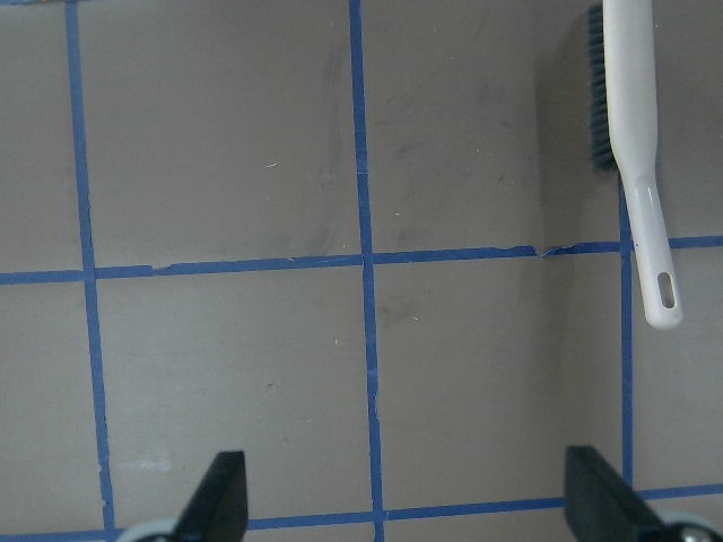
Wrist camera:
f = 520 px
How far away from the viewer does the spot at pixel column 616, row 44 sit?
Answer: 41.4 centimeters.
The spot at pixel column 138, row 112 is how far from the camera?
Answer: 45.0 centimeters.
From the camera, how far is the spot at pixel column 377, row 331?
Answer: 47.3 centimeters.
What is the distance between the camera and the spot at pixel column 375, row 351?
Answer: 47.4 centimeters.
